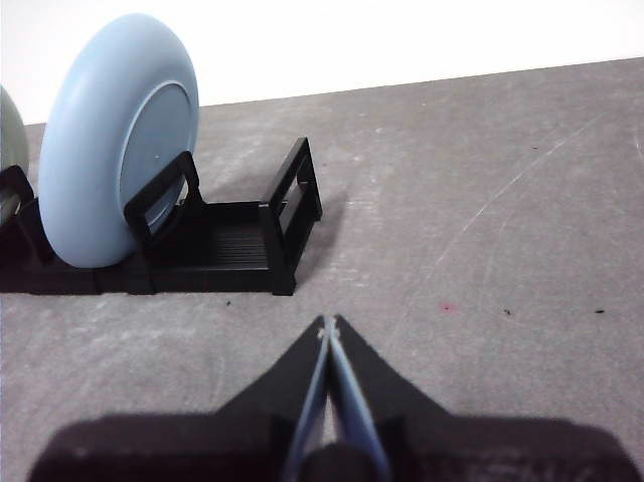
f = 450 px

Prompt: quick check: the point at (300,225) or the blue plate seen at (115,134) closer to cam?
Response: blue plate seen at (115,134)

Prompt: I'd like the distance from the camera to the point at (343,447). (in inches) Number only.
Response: 4.1

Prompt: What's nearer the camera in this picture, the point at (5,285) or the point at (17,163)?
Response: point at (5,285)

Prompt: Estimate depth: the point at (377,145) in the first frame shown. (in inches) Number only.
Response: 21.5

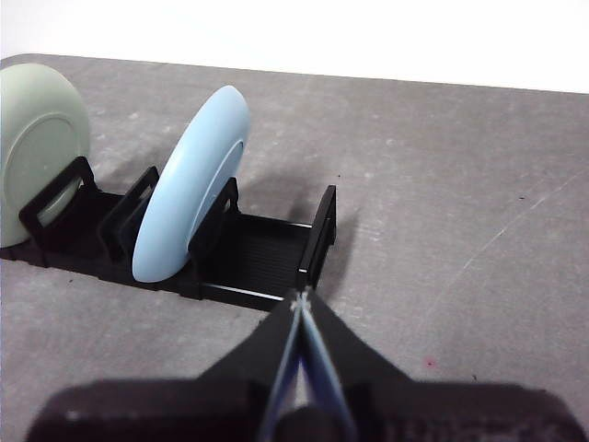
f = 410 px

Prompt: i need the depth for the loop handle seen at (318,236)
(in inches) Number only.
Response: 14.7

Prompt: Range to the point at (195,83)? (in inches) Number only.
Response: 30.3

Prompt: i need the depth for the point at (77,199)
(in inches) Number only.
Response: 20.0

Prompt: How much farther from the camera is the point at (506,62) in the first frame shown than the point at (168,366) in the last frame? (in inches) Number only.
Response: 12.8

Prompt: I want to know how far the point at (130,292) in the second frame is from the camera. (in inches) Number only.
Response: 17.2

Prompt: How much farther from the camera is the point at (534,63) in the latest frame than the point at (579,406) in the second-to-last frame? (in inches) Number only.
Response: 17.4

